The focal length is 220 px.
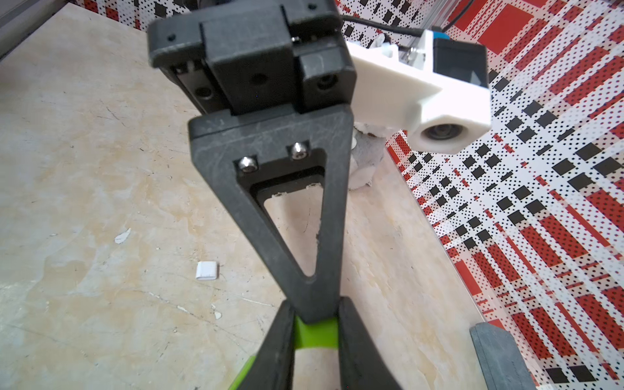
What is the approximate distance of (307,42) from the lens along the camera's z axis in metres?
0.075

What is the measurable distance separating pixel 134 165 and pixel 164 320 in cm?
17.7

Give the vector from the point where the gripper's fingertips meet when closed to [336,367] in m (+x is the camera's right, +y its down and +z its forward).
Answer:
(0.024, 0.130, 0.146)

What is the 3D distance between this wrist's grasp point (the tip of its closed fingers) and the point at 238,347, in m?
0.163

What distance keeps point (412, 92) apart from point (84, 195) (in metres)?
0.311

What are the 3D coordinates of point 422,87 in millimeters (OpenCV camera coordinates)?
(51, -46, 102)

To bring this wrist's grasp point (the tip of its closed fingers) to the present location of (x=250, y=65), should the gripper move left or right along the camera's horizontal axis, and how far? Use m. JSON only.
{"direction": "left", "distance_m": 0.021}

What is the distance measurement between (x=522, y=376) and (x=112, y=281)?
1.728 feet

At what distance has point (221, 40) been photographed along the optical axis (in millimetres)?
68

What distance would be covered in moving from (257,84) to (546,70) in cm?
57.5

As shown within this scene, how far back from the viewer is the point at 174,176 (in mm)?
282

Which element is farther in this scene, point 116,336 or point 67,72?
point 67,72

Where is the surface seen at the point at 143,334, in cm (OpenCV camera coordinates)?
(-14.5, 11.3, 18.5)

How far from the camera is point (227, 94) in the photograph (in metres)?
0.079

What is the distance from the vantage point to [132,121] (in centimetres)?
30.1

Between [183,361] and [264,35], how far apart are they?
237 millimetres

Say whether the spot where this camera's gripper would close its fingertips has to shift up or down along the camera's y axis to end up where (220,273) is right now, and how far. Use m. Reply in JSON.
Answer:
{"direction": "down", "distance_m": 0.034}

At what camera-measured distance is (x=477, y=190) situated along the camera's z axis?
0.485 meters

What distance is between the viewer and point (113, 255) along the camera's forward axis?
0.206 m

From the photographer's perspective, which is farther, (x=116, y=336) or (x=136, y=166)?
(x=136, y=166)

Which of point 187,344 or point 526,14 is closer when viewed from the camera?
point 187,344

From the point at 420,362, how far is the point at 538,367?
0.277 m

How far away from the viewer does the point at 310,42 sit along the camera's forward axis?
0.075 m

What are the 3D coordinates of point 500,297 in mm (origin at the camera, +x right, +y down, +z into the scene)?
(374, 198, 436)

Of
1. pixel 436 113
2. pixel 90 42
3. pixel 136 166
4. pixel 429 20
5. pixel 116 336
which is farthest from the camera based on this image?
pixel 429 20

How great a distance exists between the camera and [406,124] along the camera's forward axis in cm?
12.3

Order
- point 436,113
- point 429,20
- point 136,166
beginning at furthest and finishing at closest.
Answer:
point 429,20
point 136,166
point 436,113
